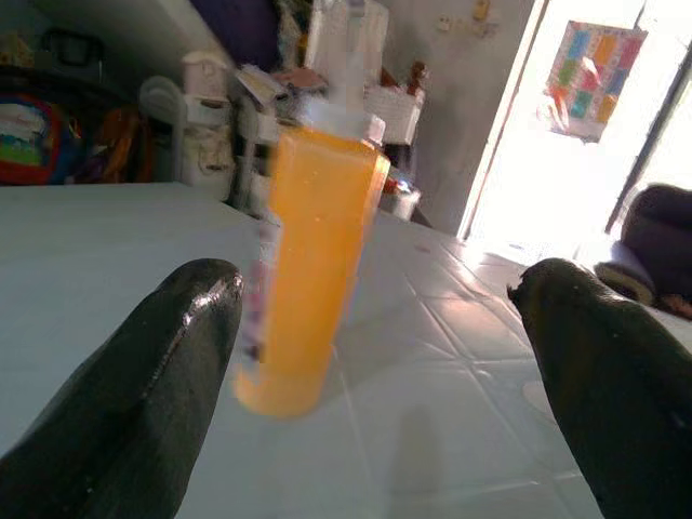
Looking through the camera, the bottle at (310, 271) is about 23.5 centimetres away.
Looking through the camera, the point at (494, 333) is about 45.2 centimetres away.
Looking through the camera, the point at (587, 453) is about 7.6 centimetres away.
